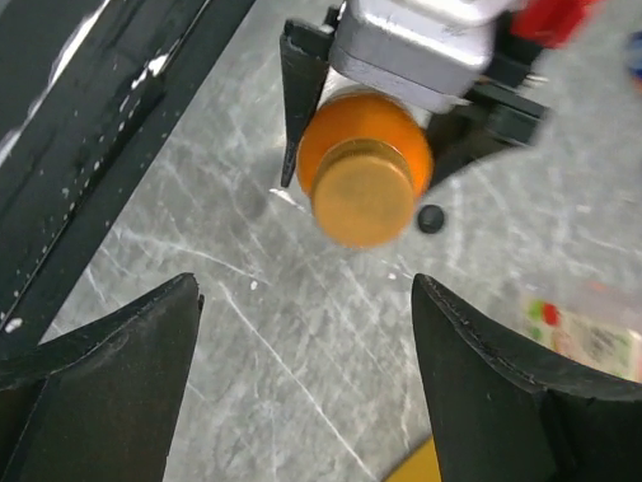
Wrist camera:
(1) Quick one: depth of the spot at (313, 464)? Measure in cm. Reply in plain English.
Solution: From the lens, the spot at (313, 464) is about 51.0 centimetres away.
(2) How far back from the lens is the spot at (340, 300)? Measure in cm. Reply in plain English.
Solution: In this image, the depth of the spot at (340, 300) is roughly 49.9 centimetres.
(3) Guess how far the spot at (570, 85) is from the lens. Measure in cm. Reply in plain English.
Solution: The spot at (570, 85) has a depth from the camera of 56.1 centimetres.
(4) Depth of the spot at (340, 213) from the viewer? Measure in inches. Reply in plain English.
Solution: The distance between the lens and the spot at (340, 213) is 7.3 inches.
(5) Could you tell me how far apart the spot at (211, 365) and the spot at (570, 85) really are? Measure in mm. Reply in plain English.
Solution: The spot at (211, 365) and the spot at (570, 85) sit about 492 millimetres from each other.
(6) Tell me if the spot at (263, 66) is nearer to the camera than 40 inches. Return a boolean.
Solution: true
